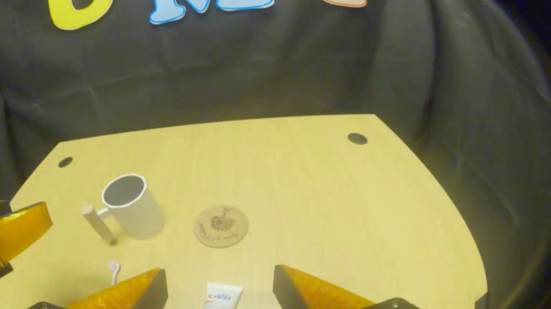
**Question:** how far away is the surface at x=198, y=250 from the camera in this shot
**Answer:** 32.3 cm

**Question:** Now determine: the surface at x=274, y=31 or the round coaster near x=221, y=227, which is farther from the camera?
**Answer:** the surface at x=274, y=31

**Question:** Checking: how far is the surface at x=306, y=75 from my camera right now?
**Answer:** 64.7 cm

